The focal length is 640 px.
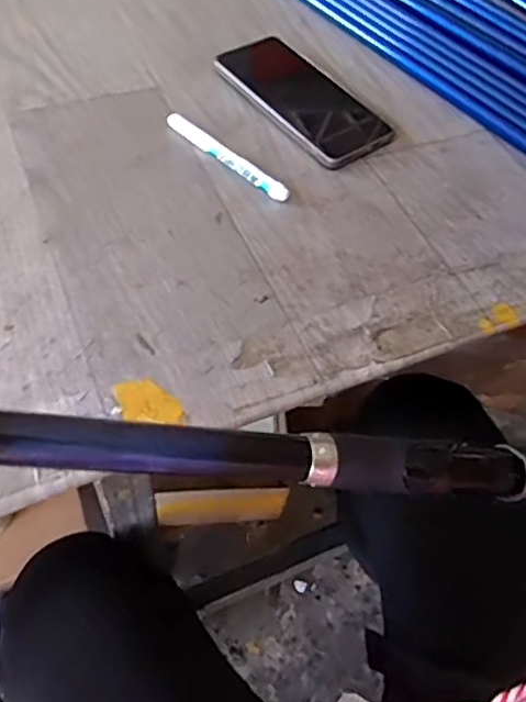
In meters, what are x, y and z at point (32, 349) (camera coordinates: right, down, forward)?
(-0.137, -0.001, 0.382)

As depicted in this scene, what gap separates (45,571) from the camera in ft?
1.638

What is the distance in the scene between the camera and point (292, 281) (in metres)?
0.425

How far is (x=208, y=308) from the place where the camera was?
0.408 meters

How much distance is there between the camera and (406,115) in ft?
1.768

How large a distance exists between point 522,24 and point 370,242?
0.354 meters

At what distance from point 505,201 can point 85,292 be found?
32.3cm

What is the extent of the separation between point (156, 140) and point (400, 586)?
40.8 cm

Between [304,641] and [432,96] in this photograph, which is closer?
[432,96]

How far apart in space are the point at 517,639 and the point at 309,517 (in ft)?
2.117

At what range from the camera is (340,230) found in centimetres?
45.7

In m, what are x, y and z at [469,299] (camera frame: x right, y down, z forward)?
(0.139, -0.036, 0.433)

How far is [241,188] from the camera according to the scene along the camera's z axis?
469 millimetres

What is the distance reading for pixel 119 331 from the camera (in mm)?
393

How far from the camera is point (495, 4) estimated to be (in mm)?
634

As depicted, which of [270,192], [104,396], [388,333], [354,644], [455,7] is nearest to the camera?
[104,396]

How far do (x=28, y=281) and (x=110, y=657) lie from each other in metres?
0.289

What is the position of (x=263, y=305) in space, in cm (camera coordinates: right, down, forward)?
(0.0, -3.0, 41.4)

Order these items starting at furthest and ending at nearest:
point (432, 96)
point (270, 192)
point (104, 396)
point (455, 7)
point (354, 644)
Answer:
point (354, 644) → point (455, 7) → point (432, 96) → point (270, 192) → point (104, 396)

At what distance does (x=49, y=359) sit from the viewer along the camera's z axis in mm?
380

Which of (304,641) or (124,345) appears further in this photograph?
(304,641)

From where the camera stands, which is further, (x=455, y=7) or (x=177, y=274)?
(x=455, y=7)

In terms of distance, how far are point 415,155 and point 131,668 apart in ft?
1.479
